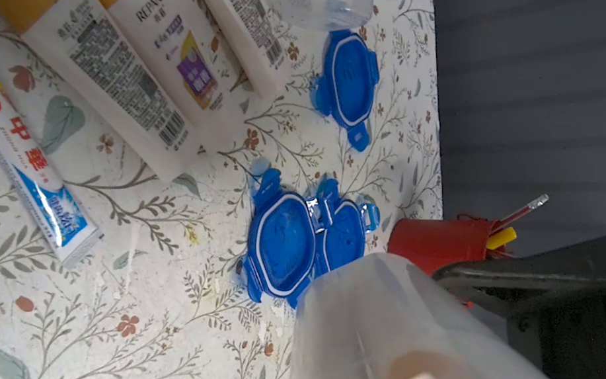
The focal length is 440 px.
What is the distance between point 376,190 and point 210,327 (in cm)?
27.8

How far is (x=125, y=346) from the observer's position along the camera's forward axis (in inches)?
10.09

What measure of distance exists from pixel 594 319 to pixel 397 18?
439 mm

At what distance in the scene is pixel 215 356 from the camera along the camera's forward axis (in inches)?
12.43

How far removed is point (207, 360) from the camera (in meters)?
0.31

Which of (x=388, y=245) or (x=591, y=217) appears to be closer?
(x=388, y=245)

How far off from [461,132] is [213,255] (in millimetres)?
523

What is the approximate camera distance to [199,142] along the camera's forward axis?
281 millimetres

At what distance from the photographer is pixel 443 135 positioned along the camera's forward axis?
739mm

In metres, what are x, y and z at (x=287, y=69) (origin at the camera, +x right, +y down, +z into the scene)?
(-0.013, -0.081, 0.350)

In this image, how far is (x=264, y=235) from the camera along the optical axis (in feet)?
1.18

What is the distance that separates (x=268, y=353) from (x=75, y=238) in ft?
0.66

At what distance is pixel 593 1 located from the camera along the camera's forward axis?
0.60 meters

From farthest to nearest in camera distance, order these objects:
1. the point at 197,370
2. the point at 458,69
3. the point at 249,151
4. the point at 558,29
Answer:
1. the point at 458,69
2. the point at 558,29
3. the point at 249,151
4. the point at 197,370

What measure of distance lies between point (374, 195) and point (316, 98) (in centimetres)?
15.0

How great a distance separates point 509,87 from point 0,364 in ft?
2.23

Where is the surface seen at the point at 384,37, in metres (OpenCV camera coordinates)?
(0.090, -0.154, 0.537)

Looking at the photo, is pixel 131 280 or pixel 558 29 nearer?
pixel 131 280

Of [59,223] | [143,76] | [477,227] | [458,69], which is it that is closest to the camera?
[59,223]

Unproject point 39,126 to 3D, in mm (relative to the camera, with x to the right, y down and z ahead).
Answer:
(-134, -29, 225)

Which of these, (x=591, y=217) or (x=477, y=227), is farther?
(x=591, y=217)

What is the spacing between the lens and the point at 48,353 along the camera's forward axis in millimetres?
219

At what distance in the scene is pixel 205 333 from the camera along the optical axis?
0.31 meters
